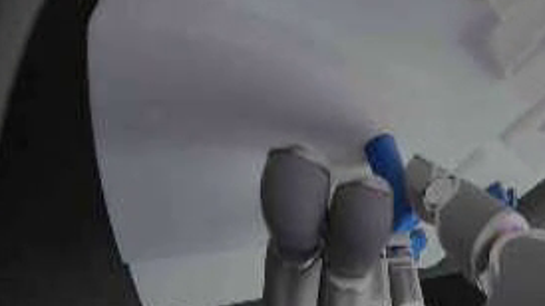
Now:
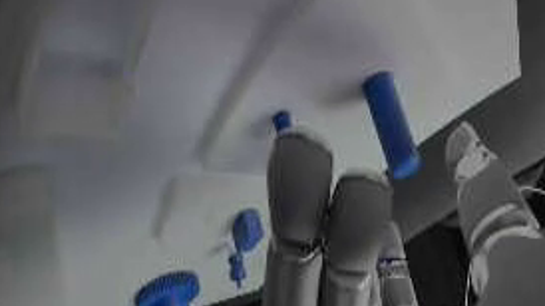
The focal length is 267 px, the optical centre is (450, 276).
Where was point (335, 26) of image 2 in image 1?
out of view
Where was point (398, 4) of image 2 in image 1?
out of view
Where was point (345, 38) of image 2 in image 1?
out of view
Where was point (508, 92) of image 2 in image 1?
out of view
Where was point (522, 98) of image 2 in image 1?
out of view
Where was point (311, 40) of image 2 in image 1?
out of view
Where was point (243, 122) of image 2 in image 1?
[538, 118]
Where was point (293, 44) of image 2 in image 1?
out of view
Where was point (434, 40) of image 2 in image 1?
out of view
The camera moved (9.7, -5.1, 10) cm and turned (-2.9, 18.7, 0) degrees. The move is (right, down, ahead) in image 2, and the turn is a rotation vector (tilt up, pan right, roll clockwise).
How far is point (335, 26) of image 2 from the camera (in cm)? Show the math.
In image 1: out of view, so can't triangulate
Depth by eye ≈ 8.0 cm
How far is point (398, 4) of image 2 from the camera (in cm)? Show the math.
In image 1: out of view, so can't triangulate
Depth by eye ≈ 8.8 cm
